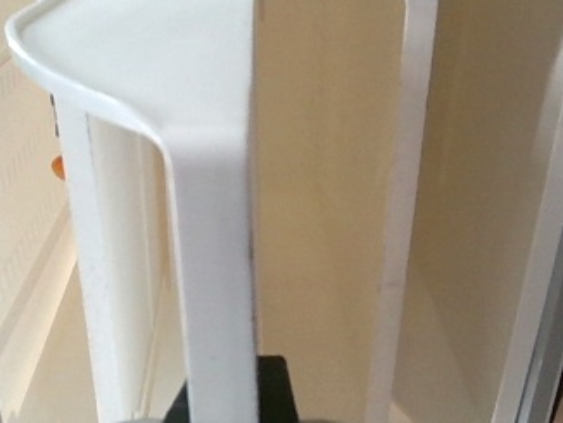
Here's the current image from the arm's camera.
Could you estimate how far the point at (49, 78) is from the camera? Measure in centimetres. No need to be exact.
Looks like 13 centimetres.
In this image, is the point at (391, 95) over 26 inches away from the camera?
no
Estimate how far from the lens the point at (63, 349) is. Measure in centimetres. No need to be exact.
It's roughly 42 centimetres from the lens.
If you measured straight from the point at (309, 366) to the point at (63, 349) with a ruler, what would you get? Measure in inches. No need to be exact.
Estimated: 6 inches.
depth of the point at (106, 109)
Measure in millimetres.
Approximately 118 millimetres.
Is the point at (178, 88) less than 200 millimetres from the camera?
yes
